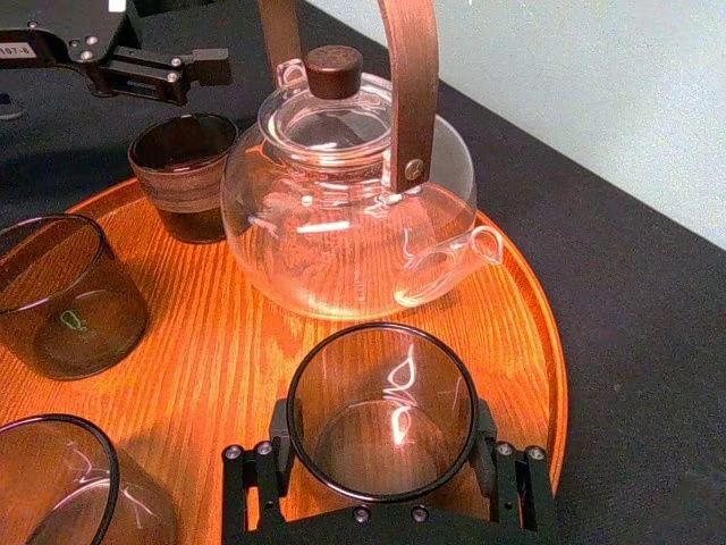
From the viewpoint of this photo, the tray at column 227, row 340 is 252 mm away.
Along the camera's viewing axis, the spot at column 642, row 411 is 216 mm out.
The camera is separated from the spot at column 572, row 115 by 351 mm.
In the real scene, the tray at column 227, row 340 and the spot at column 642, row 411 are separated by 218 mm, point to point.
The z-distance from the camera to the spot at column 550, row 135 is 377 mm.
